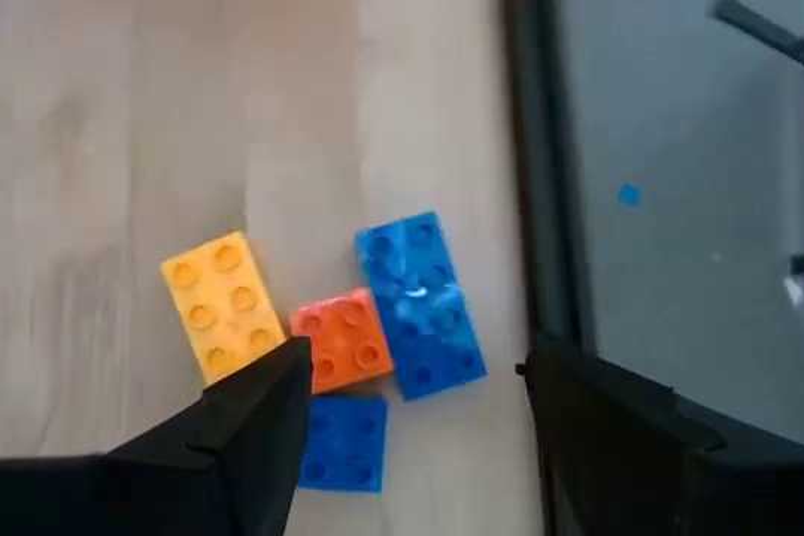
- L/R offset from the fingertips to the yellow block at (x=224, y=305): 2.4 inches to the left
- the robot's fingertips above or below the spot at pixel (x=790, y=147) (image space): below
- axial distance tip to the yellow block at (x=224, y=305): 2.3 inches
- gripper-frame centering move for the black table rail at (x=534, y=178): 2.1 inches to the right, 0.9 inches up
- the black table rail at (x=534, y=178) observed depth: 7.4 inches
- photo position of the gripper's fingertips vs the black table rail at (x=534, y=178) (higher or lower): lower
